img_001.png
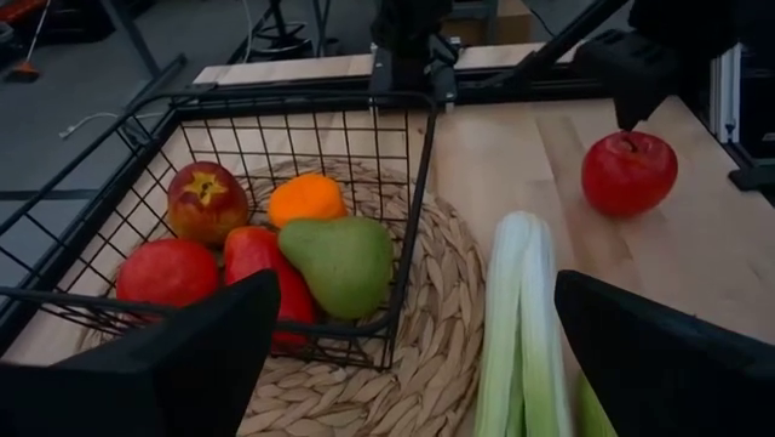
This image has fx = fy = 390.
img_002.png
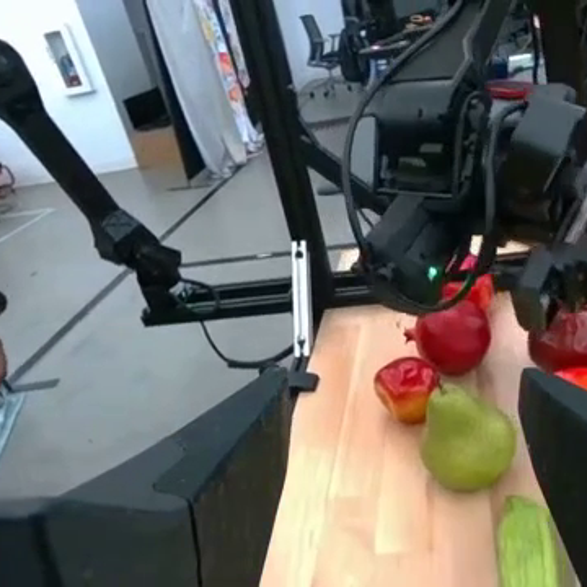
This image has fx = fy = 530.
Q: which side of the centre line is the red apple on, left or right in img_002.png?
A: Right.
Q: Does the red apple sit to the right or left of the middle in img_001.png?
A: Right.
